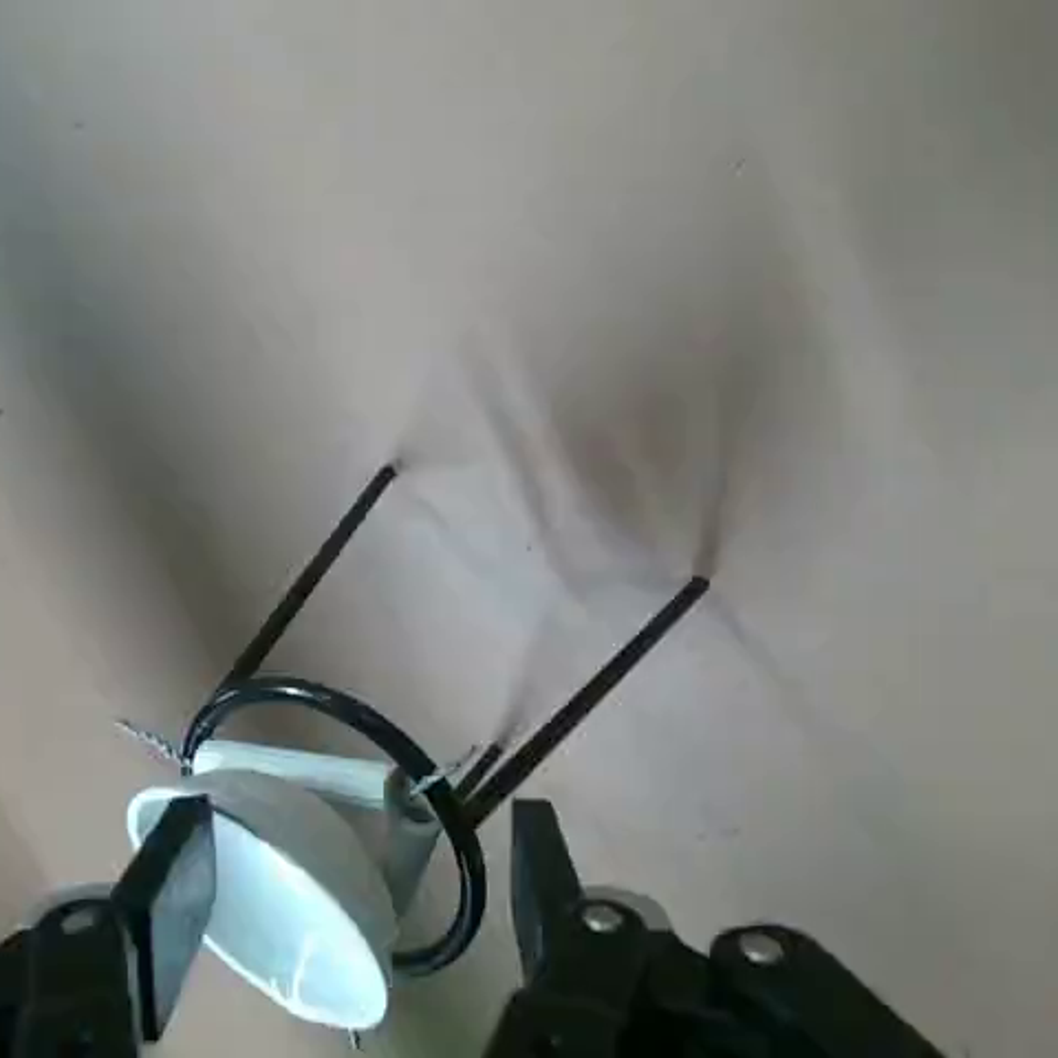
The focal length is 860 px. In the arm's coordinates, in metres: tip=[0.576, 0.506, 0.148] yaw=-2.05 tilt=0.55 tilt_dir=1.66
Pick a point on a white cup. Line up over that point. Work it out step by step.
White cup: pixel (283, 900)
Going straight down, the gripper lands at: (595, 544)
Gap right in the image ≈ -0.014 m
Gap up in the image ≈ -0.015 m
Image right, in the arm's axes = (cos(yaw), sin(yaw)) = (cos(-2.05), sin(-2.05)) = (-0.461, -0.887)
Image up, in the arm's axes = (-sin(yaw), cos(yaw)) = (0.887, -0.461)
Move = gap right × image right + gap up × image up = -0.014 × (-0.461, -0.887) + (-0.015) × (0.887, -0.461) = (-0.007, 0.019) m
Target = tip + move = (0.576, 0.506) + (-0.007, 0.019) = (0.569, 0.525) m
Distance to move = √((-0.007)² + 0.019²) = 0.02025 m
Lined up before moving (within 0.02 m)? 0.02025 ≥ 0.02, so no
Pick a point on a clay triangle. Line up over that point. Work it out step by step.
Clay triangle: pixel (287, 768)
Going straight down, the gripper lands at: (595, 544)
Gap right in the image ≈ -0.031 m
Gap up in the image ≈ -0.009 m
Image right, in the arm's axes = (cos(yaw), sin(yaw)) = (cos(-2.05), sin(-2.05)) = (-0.461, -0.887)
Image up, in the arm's axes = (-sin(yaw), cos(yaw)) = (0.887, -0.461)
Move = gap right × image right + gap up × image up = -0.031 × (-0.461, -0.887) + (-0.009) × (0.887, -0.461) = (0.006, 0.032) m
Target = tip + move = (0.576, 0.506) + (0.006, 0.032) = (0.582, 0.538) m
Distance to move = √(0.006² + 0.032²) = 0.033 m
Lined up before moving (within 0.02 m)? 0.033 ≥ 0.02, so no
